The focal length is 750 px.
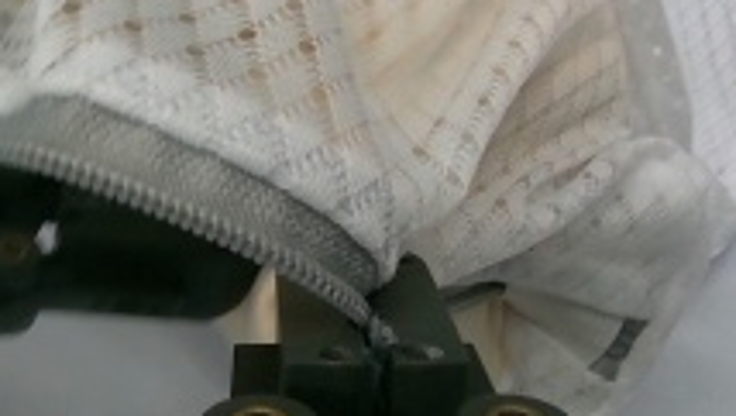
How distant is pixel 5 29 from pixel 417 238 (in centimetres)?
6.8

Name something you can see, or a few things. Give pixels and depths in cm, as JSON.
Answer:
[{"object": "grey zipper", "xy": [211, 208], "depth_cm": 8.4}]

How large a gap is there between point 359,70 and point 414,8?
0.044ft

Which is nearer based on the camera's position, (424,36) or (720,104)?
(424,36)

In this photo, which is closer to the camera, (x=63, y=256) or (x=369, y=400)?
(x=369, y=400)

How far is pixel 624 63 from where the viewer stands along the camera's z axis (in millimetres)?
137

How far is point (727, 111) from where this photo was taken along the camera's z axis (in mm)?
216

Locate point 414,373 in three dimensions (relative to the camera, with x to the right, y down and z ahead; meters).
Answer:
(0.005, 0.017, 0.078)

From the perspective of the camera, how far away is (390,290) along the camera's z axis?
0.10 metres

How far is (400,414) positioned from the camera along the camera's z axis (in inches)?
3.08

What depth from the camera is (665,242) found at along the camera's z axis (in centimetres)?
14.4

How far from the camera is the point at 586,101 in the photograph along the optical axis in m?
0.13

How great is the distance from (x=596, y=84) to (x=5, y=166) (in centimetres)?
10.4

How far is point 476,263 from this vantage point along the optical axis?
0.13 meters

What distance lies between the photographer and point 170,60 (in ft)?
0.28

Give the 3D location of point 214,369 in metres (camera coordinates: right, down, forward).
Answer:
(-0.044, 0.047, 0.210)

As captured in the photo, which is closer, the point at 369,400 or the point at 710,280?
the point at 369,400

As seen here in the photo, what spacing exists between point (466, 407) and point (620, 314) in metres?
0.10
